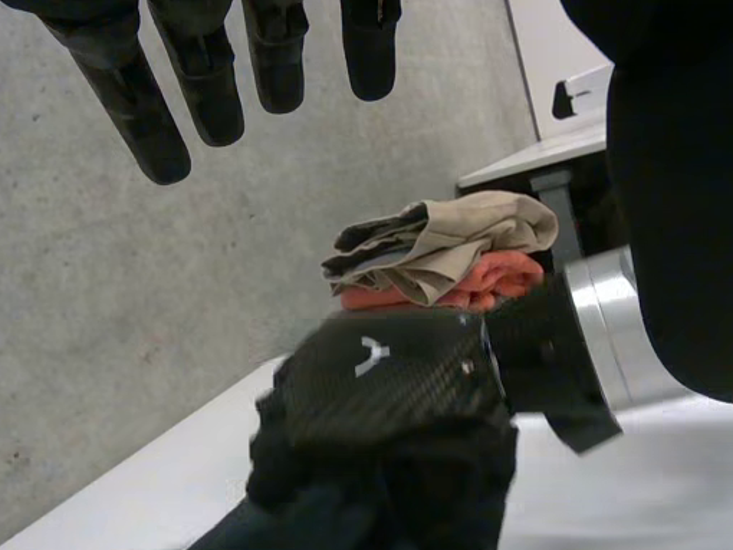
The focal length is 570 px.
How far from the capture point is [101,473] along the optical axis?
2.341 ft

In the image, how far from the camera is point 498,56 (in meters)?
2.366

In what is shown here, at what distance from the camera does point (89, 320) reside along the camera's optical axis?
2.423 ft

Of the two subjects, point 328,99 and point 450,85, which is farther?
point 450,85

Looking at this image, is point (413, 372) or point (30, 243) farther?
point (30, 243)

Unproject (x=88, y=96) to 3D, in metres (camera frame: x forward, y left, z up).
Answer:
(0.794, 0.380, 0.244)

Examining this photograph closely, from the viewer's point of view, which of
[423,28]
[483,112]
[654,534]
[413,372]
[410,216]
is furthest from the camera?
[483,112]

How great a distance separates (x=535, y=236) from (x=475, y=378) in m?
0.491

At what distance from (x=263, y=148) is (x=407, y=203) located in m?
0.534

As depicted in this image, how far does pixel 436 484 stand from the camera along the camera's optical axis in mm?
220

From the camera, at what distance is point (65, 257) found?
0.727 m

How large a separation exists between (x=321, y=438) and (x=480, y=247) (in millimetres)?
430

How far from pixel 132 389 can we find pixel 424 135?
3.818 feet

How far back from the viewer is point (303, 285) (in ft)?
3.626

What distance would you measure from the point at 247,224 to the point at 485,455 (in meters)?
0.838

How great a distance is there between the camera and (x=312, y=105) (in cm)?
122.3

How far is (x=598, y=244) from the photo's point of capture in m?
1.870

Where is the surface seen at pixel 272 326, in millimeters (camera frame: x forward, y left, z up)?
(1014, 168, -93)

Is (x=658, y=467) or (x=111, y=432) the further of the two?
(x=111, y=432)

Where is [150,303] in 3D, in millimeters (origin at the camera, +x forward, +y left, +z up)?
(817, 309, -42)

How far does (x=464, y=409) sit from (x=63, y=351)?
63.6 cm

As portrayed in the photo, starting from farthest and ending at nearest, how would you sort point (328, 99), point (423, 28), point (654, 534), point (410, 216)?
point (423, 28) > point (328, 99) > point (410, 216) > point (654, 534)

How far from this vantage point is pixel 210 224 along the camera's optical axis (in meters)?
0.934
